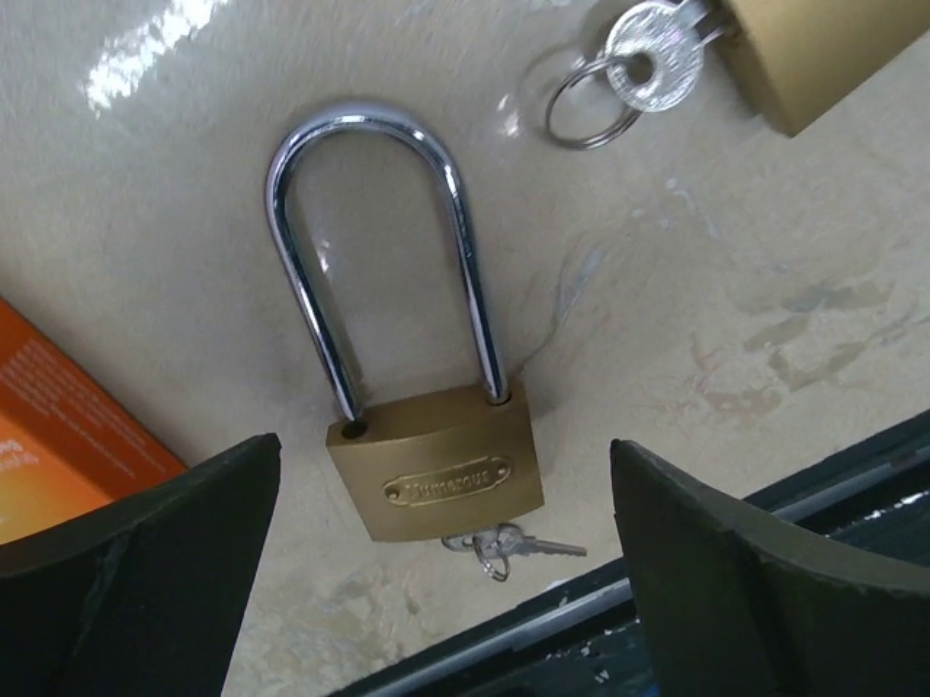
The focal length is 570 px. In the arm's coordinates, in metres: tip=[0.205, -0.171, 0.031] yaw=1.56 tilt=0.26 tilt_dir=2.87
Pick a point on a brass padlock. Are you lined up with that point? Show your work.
Brass padlock: pixel (441, 463)
Where the gripper would land: (442, 432)
Gap right in the image ≈ -0.001 m
Gap up in the image ≈ -0.011 m
Image right, in the arm's axes = (cos(yaw), sin(yaw)) = (cos(1.56), sin(1.56)) = (0.011, 1.000)
Image up, in the arm's axes = (-sin(yaw), cos(yaw)) = (-1.000, 0.011)
Move = gap right * image right + gap up * image up = -0.001 * (0.011, 1.000) + (-0.011) * (-1.000, 0.011) = (0.011, -0.001) m
Goal = tip + move = (0.205, -0.171) + (0.011, -0.001) = (0.216, -0.172) m
Distance to move = sqrt(0.011^2 + (-0.001)^2) = 0.011 m
Lined up (within 0.02 m)? 0.011 < 0.02, so yes
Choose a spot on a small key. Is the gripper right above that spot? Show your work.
Small key: pixel (657, 35)
Where the gripper would land: (442, 432)
Gap right in the image ≈ 0.044 m
Gap up in the image ≈ 0.093 m
Image right, in the arm's axes = (cos(yaw), sin(yaw)) = (cos(1.56), sin(1.56)) = (0.011, 1.000)
Image up, in the arm's axes = (-sin(yaw), cos(yaw)) = (-1.000, 0.011)
Move = gap right * image right + gap up * image up = 0.044 * (0.011, 1.000) + 0.093 * (-1.000, 0.011) = (-0.093, 0.045) m
Goal = tip + move = (0.205, -0.171) + (-0.093, 0.045) = (0.112, -0.126) m
Distance to move = sqrt((-0.093)^2 + 0.045^2) = 0.103 m
Lined up (within 0.02 m)? 0.103 >= 0.02, so no
